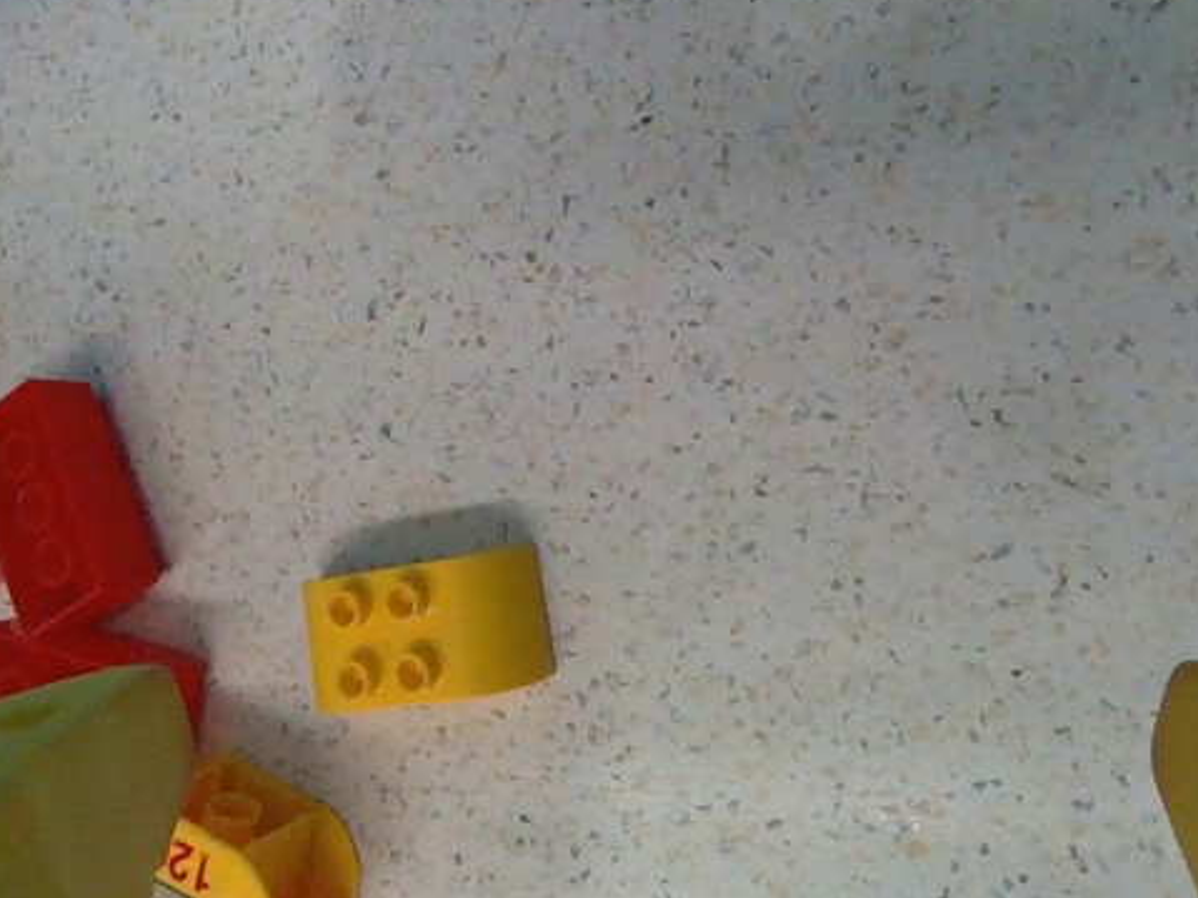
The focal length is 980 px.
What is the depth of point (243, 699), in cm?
26.0
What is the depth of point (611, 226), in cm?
23.5
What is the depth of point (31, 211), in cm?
30.4
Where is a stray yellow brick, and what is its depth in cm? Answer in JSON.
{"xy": [426, 629], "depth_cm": 22.1}
